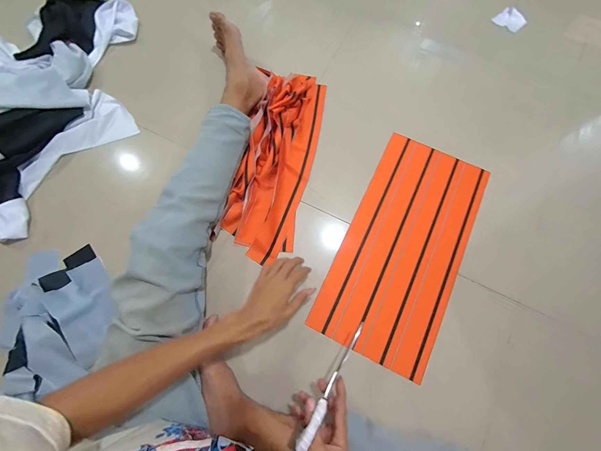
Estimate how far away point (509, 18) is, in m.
0.755
